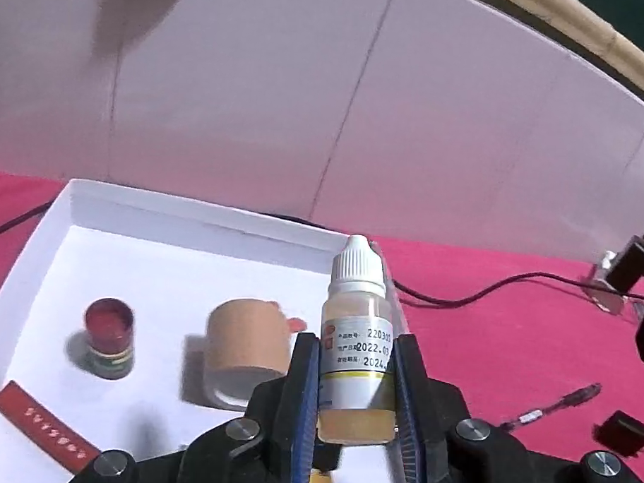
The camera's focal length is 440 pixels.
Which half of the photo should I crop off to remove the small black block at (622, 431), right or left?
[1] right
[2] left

[1]

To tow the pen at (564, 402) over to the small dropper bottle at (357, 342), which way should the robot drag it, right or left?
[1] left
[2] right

[1]

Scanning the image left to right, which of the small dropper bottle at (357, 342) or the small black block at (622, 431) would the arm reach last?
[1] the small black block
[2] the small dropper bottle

[1]

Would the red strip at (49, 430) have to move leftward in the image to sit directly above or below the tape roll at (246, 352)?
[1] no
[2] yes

[1]

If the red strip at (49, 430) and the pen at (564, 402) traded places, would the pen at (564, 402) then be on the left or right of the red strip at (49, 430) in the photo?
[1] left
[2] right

[1]

